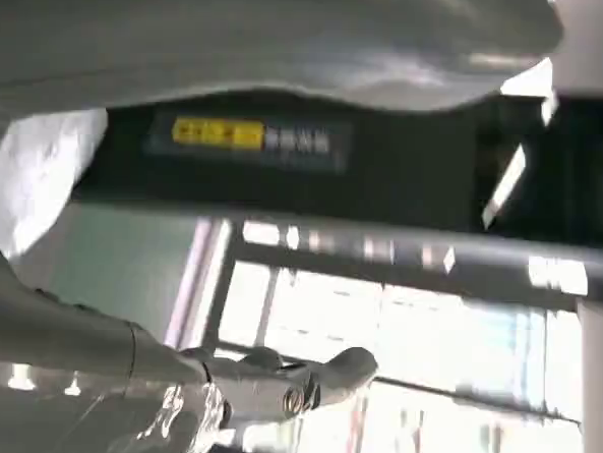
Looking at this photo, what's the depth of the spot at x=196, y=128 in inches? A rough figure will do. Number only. 17
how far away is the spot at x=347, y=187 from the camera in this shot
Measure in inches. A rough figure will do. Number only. 15
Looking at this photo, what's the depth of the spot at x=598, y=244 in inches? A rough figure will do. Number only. 14
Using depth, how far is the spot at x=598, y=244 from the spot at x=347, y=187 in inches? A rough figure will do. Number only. 8
